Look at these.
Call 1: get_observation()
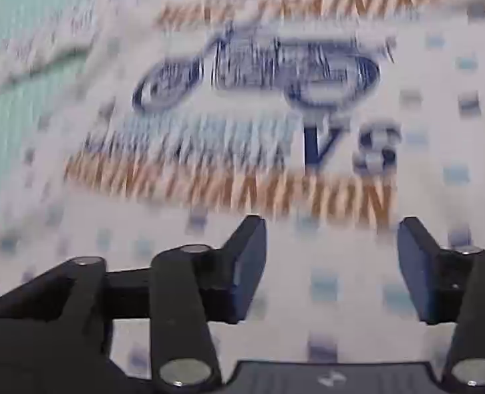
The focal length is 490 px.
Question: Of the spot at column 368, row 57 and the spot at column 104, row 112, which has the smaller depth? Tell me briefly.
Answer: The spot at column 368, row 57, it seems.

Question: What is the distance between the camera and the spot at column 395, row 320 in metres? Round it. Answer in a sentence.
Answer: The camera is 0.19 m from the spot at column 395, row 320.

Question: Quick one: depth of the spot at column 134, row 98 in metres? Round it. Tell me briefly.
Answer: Around 0.36 m.

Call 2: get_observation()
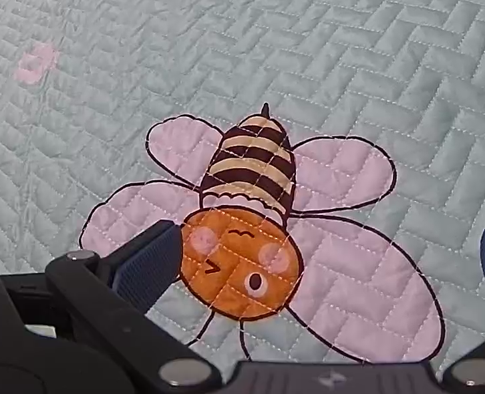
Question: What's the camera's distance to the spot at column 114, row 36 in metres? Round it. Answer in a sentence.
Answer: I'd estimate 0.38 m.

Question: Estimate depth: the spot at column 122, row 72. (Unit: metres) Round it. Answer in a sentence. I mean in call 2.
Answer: It's 0.35 m away.

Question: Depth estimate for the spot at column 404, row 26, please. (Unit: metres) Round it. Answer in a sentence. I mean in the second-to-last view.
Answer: It's about 0.29 m away.

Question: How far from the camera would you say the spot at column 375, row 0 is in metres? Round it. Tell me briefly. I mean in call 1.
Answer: Looks like 0.32 m.

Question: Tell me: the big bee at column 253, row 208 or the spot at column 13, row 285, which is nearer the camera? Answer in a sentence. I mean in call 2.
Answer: The spot at column 13, row 285 sits closer.

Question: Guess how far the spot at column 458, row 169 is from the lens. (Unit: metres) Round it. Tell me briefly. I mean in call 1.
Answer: Around 0.21 m.

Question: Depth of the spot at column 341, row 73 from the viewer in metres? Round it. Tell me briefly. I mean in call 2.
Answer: 0.28 m from the camera.

